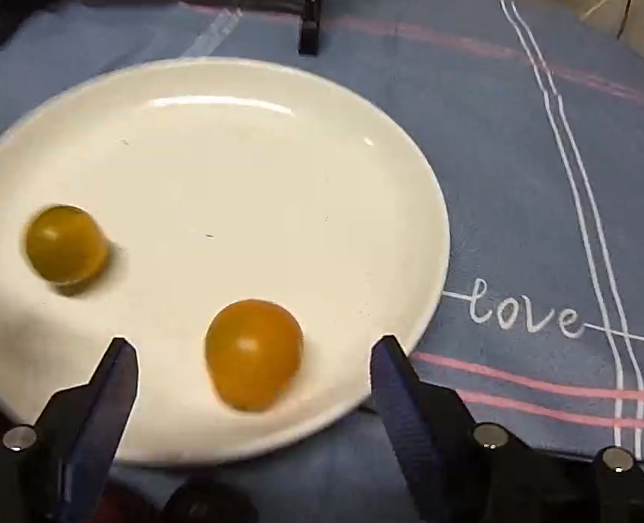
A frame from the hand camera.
Q1. Assess if the point at 115,374 is at a larger distance from the camera than the point at 608,412. (Y/N)
A1. N

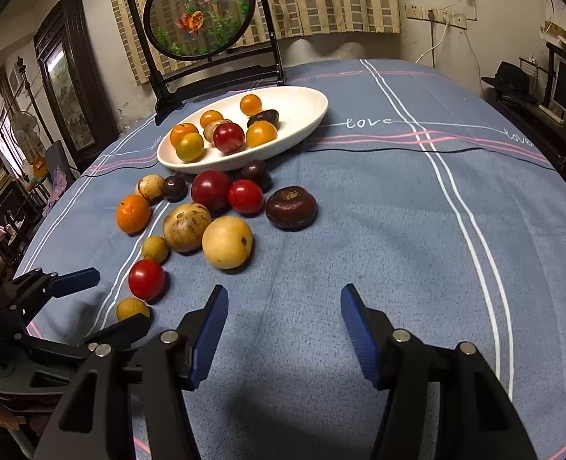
Q2. Assess if the point at 406,117 is at a larger distance from the camera than the point at 323,52. (Y/N)
A2. N

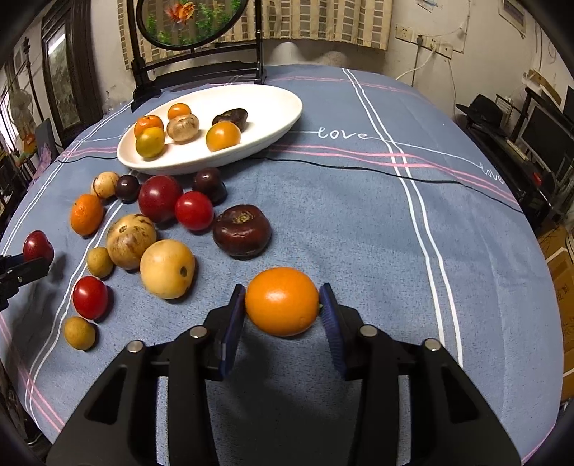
Q3. Assess if the point at 346,245 is at a larger distance from the camera than the point at 114,216. (Y/N)
A3. N

